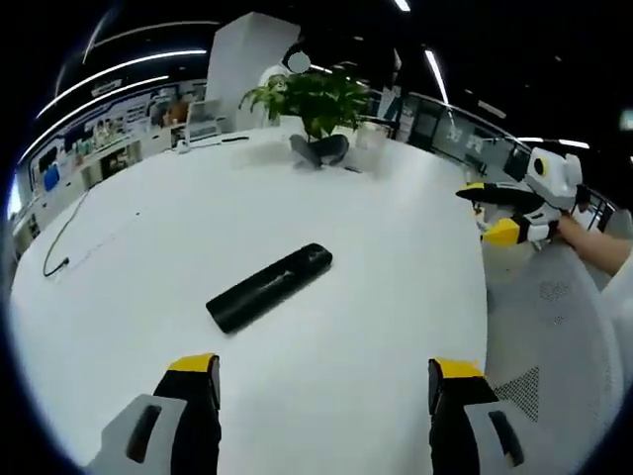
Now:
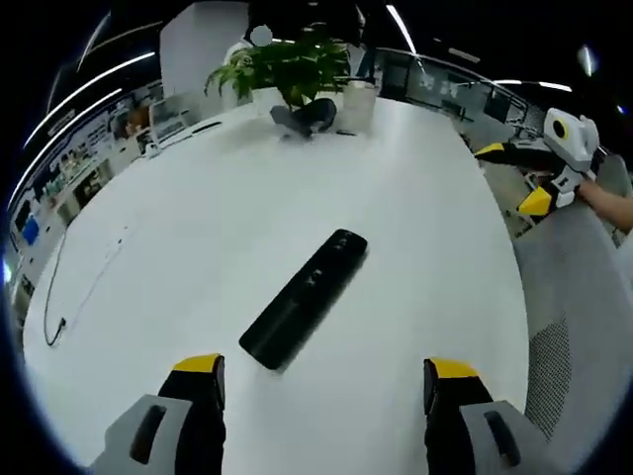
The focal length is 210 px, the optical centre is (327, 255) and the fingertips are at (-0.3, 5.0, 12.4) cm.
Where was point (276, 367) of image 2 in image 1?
[228, 332]
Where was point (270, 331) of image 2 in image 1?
[237, 305]
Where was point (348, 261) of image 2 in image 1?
[312, 269]
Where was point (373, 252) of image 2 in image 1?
[336, 267]
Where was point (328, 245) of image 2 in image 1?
[301, 254]
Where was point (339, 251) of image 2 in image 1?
[310, 261]
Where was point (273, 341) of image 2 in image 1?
[235, 315]
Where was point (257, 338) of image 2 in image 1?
[222, 307]
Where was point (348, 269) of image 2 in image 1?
[309, 275]
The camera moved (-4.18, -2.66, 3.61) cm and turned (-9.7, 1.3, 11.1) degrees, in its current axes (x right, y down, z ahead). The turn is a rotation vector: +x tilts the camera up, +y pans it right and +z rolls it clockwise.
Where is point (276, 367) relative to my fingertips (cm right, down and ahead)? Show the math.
Match in image 1: (228, 332)
Lens distortion: large, but it mostly cancels out here
Corrected for the turn = (228, 332) rotated by (9.7, -1.3, -11.1) degrees = (240, 311)
Disparity in y = 311 − 367 = -56 px
Pixels from centre = 311 − 255 = 56 px
Depth = (focal length × move down − pixels from centre × move ahead) ÷ disparity = (210 × (-2.66) − 56 × 3.61) ÷ (-56) = (-558.6 − 202.16) ÷ (-56) = -760.76 ÷ (-56) = 13.6 cm
Right of the camera ≈ -3.8 cm
Down from the camera ≈ 8.3 cm
Offset = (right, down, depth) − fingertips = (-3.8, 8.3, 13.6) − (-0.3, 5.0, 12.4) = (-3.5, 3.3, 1.2) cm
Would the fingertips close on that exact spot? no
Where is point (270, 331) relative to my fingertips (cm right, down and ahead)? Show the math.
Match in image 1: (237, 305)
Lens distortion: small
Corrected for the turn = (237, 305) rotated by (9.7, -1.3, -11.1) degrees = (242, 285)
Disparity in y = 285 − 331 = -46 px
Pixels from centre = 285 − 255 = 30 px
Depth = (focal length × move down − pixels from centre × move ahead) ÷ disparity = (210 × (-2.66) − 30 × 3.61) ÷ (-46) = (-558.6 − 108.3) ÷ (-46) = -666.9 ÷ (-46) = 14.5 cm
Right of the camera ≈ -4.2 cm
Down from the camera ≈ 5.6 cm
Offset = (right, down, depth) − fingertips = (-4.2, 5.6, 14.5) − (-0.3, 5.0, 12.4) = (-3.9, 0.6, 2.1) cm
Would the fingertips close on that exact spot? no
